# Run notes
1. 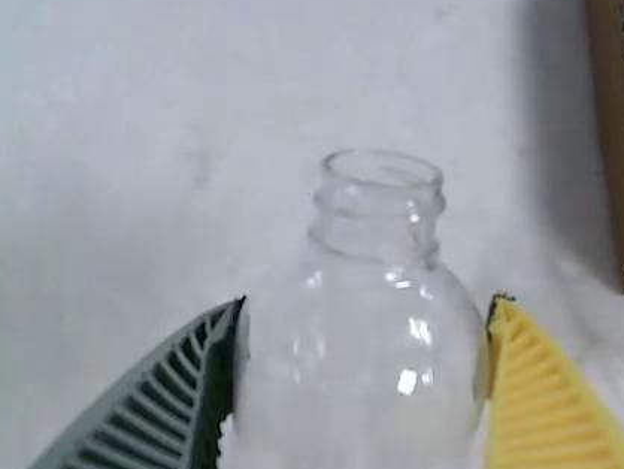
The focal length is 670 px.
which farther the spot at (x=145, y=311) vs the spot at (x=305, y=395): The spot at (x=145, y=311).
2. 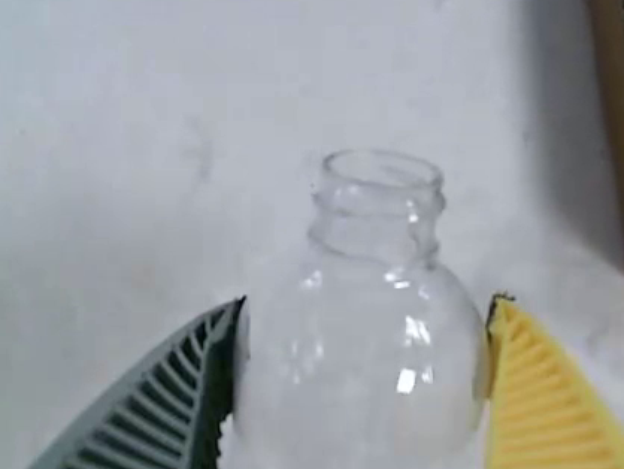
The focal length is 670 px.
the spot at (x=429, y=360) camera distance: 13cm.
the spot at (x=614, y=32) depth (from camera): 27cm.
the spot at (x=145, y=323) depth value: 22cm.
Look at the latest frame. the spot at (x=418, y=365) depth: 13cm.
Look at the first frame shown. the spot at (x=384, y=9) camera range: 30cm.
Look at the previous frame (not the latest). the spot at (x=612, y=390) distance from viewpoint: 23cm.
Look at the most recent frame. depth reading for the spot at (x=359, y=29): 28cm.
